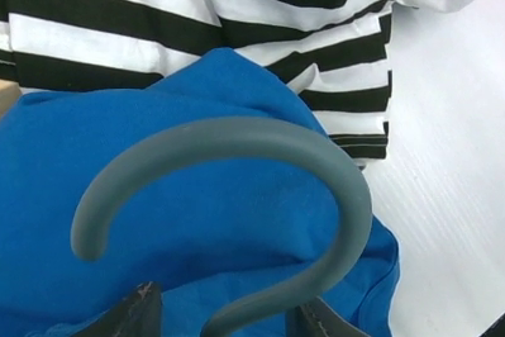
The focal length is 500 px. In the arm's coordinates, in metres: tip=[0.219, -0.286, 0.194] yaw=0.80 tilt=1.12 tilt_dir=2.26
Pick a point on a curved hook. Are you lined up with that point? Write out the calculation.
Curved hook: pixel (193, 142)
Where the gripper would land if lowered vertically: (162, 325)
Error right in the image ≈ -0.020 m (measured in the arm's xy plane; from this camera angle, the point appears right of the landing spot)
Error up in the image ≈ 0.017 m
Image right, in the arm's axes = (cos(yaw), sin(yaw)) = (cos(0.80), sin(0.80)) = (0.697, 0.717)
Image up, in the arm's axes = (-sin(yaw), cos(yaw)) = (-0.717, 0.697)
Move = error right × image right + error up × image up = -0.020 × (0.697, 0.717) + 0.017 × (-0.717, 0.697) = (-0.026, -0.002) m
Goal = tip + move = (0.219, -0.286) + (-0.026, -0.002) = (0.193, -0.288) m
Length of the move = √((-0.026)² + (-0.002)²) = 0.026 m
Lined up (within 0.02 m)? 0.026 ≥ 0.02, so no
